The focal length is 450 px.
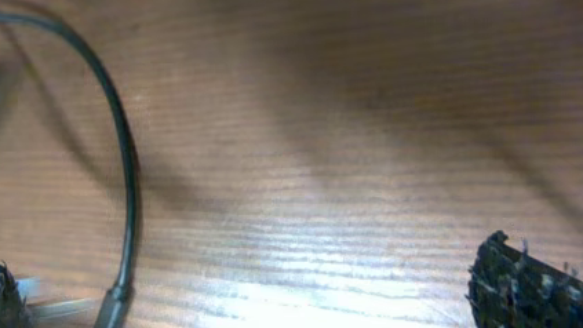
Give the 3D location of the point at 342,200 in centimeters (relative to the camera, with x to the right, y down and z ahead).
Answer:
(2.0, 1.5, 19.1)

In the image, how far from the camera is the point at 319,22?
193 millimetres

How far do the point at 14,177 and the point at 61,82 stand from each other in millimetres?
60

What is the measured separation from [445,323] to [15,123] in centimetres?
23.2

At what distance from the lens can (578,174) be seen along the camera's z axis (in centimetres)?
17.2

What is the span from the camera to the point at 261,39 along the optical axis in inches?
7.84

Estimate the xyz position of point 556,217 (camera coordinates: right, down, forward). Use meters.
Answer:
(0.094, 0.019, 0.174)

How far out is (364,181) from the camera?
7.44 inches

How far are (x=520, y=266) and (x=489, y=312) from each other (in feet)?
0.05

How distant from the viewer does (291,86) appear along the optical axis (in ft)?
0.64

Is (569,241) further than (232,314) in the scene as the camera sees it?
No

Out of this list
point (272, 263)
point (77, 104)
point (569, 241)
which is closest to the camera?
point (569, 241)

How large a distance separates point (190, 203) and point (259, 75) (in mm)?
67

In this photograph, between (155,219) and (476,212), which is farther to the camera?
(155,219)

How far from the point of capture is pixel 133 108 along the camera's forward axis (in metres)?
0.21

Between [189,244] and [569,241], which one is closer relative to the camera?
[569,241]

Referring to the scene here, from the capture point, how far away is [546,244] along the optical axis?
17.5 cm

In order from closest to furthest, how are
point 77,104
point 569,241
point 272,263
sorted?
point 569,241 < point 272,263 < point 77,104

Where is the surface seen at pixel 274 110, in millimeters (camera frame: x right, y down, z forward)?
(-8, -24, 197)

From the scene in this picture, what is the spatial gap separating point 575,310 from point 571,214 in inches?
4.51

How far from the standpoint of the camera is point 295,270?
19.5 cm

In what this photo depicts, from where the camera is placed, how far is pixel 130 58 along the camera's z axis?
0.703 ft

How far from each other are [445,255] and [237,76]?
113mm
